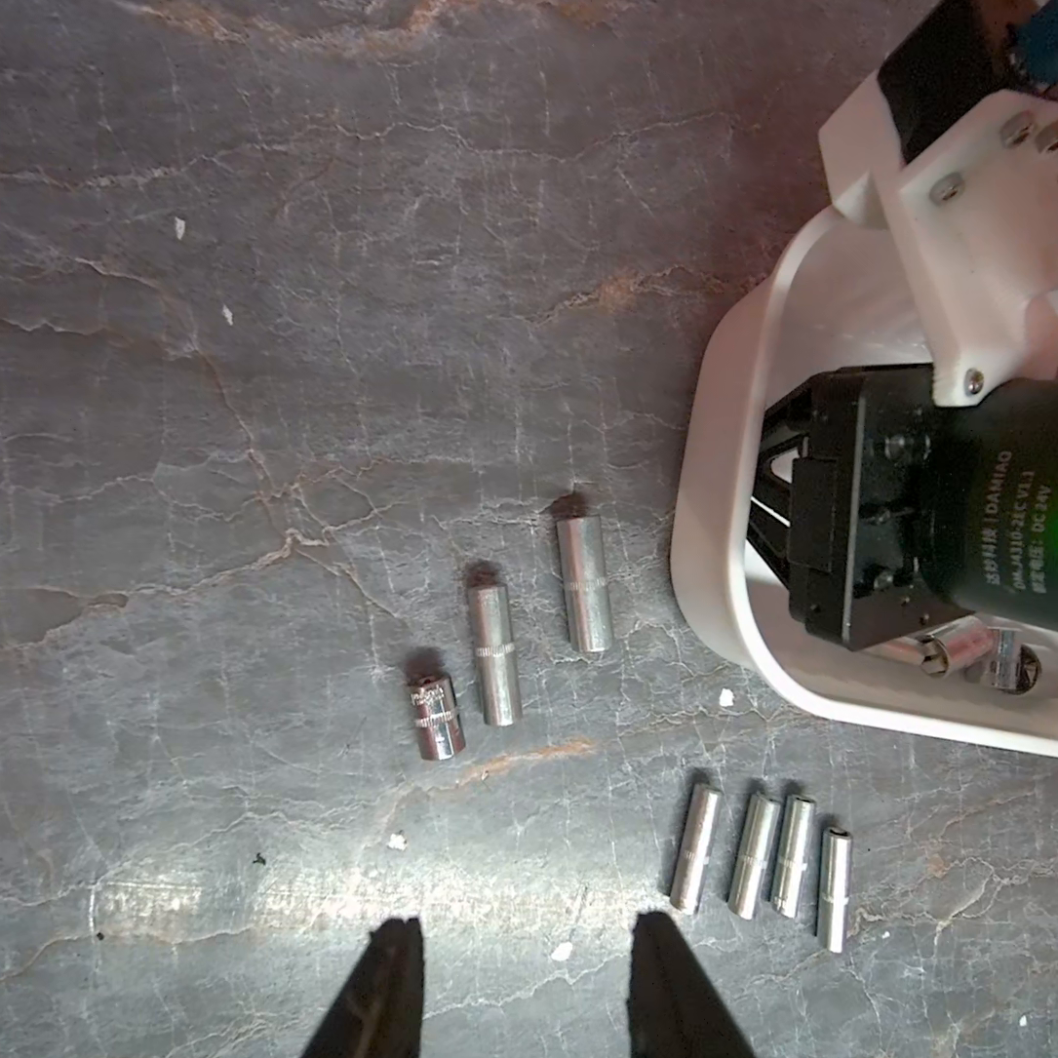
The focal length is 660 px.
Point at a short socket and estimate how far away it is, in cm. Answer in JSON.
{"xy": [437, 715], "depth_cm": 23.2}
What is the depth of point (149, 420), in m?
0.216
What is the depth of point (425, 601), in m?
0.242
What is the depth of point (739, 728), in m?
0.278
